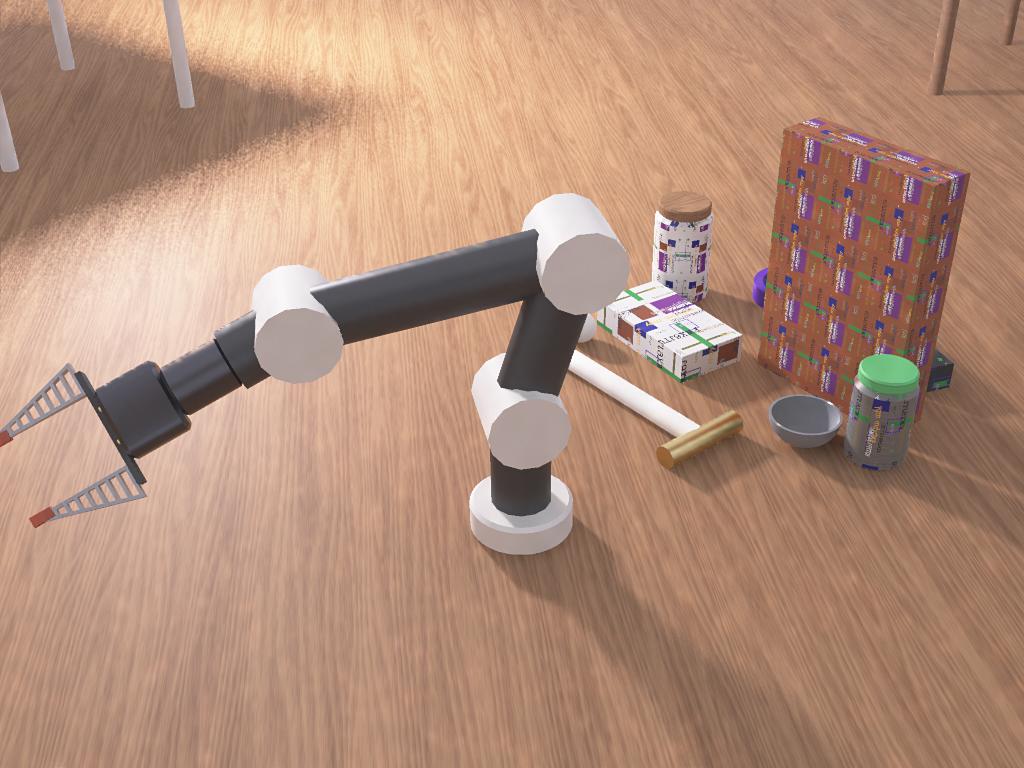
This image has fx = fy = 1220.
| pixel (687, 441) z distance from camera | 1.34 meters |
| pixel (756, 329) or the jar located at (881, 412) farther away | pixel (756, 329) |
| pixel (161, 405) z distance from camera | 1.11 meters |
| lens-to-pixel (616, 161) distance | 2.07 meters |
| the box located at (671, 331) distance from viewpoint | 1.51 meters |
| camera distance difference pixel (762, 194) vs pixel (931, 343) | 0.60 meters |
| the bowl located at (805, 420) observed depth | 1.40 meters |
